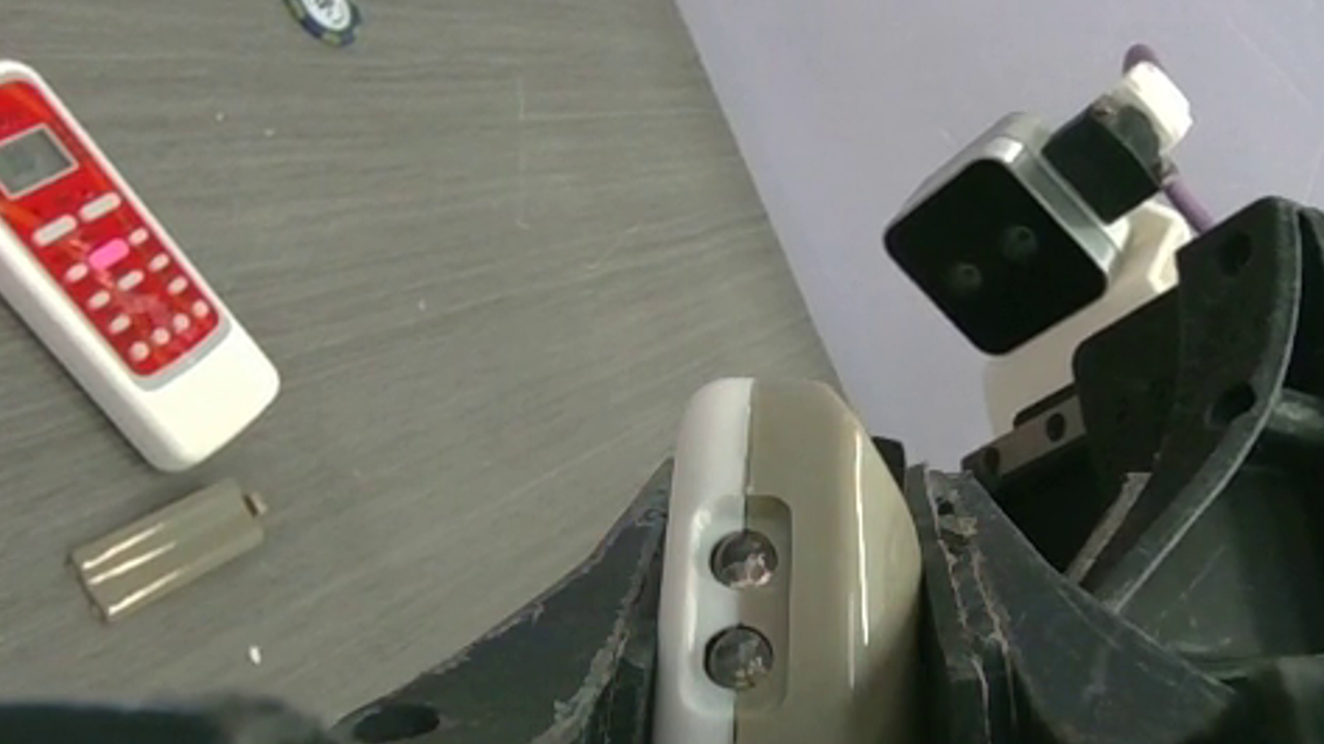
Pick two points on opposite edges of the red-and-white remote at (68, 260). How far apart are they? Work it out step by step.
Physical size ≈ 5.1 cm
Opposite edges: (15, 307), (137, 200)
Size in the image = sqrt((137 - 15)^2 + (307 - 200)^2) = 162 px
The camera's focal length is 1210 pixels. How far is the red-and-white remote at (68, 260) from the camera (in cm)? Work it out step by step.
Depth = focal length * physical size / size in the image = 1210 * 5.1 / 162 = 38.1 cm
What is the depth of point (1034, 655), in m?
0.086
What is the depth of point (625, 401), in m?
0.622
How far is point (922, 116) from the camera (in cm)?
84.7
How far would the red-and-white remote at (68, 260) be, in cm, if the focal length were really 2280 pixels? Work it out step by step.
Depth = focal length * physical size / size in the image = 2280 * 5.1 / 162 = 71.8 cm
